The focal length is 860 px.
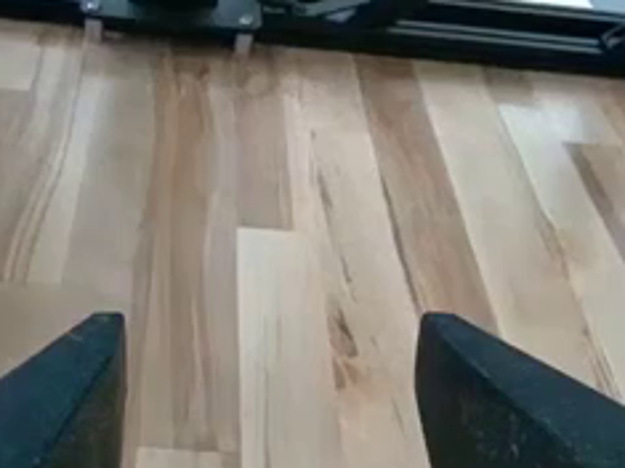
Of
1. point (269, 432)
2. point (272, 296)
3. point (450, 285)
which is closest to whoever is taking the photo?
point (269, 432)

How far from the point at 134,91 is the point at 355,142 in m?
0.15

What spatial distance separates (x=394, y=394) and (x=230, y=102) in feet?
0.79

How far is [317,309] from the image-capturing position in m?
0.44

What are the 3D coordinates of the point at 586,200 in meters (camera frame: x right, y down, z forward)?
(0.165, -0.021, 0.550)

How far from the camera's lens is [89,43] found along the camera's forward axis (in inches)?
23.14

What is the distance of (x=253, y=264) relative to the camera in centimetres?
45.4

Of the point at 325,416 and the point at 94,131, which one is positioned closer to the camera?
the point at 325,416

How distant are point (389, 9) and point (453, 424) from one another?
0.56 meters

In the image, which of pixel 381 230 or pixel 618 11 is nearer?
pixel 381 230

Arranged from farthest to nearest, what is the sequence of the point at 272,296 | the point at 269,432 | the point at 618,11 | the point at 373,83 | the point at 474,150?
the point at 618,11 → the point at 373,83 → the point at 474,150 → the point at 272,296 → the point at 269,432

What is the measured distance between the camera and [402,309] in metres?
0.45

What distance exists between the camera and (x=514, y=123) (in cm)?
60.4

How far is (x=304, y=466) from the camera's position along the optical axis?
1.206ft

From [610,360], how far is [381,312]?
0.378ft

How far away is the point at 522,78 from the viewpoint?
655 mm

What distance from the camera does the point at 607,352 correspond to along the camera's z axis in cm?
45.4

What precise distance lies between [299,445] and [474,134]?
0.29m

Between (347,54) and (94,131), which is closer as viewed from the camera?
(94,131)

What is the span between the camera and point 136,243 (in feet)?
1.47

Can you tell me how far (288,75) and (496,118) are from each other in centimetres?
14.5

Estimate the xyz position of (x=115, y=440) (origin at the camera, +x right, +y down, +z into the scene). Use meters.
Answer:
(-0.023, 0.024, 0.098)

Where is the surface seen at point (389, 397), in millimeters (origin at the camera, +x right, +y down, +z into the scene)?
(34, 75, 405)
